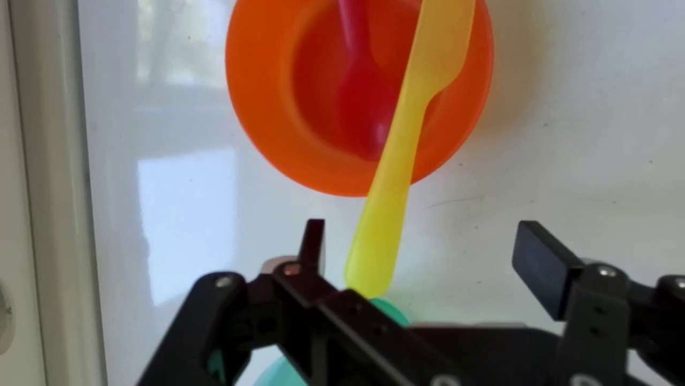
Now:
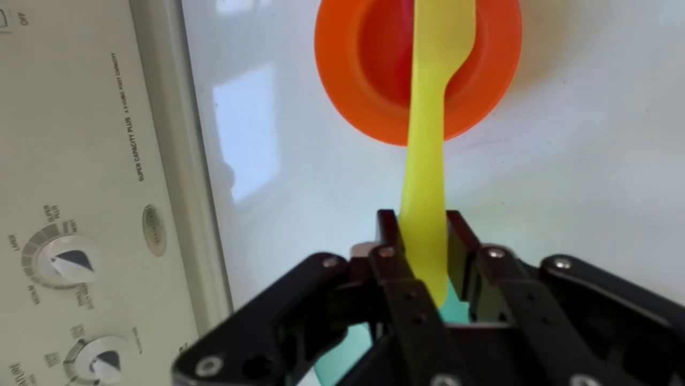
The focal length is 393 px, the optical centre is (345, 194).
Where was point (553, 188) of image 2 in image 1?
hidden
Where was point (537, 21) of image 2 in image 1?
[505, 54]
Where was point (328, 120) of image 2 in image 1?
[253, 170]
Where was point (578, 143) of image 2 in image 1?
[565, 204]
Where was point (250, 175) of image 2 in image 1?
[150, 241]
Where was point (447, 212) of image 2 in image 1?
moved
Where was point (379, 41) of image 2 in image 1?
[317, 73]
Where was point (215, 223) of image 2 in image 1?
[100, 307]
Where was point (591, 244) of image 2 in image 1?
hidden
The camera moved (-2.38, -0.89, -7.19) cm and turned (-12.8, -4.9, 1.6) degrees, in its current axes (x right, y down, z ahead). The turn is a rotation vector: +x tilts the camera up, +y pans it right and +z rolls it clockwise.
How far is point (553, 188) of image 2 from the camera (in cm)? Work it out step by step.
Match in image 1: hidden, so can't triangulate
Depth ≈ 27.9 cm
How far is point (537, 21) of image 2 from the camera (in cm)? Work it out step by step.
Match in image 1: (505, 54)
Lens distortion: small
With the camera's turn undone = (505, 54) rotated by (12.8, 4.9, -1.6) degrees = (562, -71)
Shift in y = -71 − 21 = -92 px
Pixels from centre = -71 − 194 = -265 px
Depth = (focal length × move down − pixels from centre × move ahead) / shift = (393 × (-0.89) − (-265) × (-7.19)) / (-92) = (-349.77 − 1905.35) / (-92) = -2255.12 / (-92) = 24.5 cm
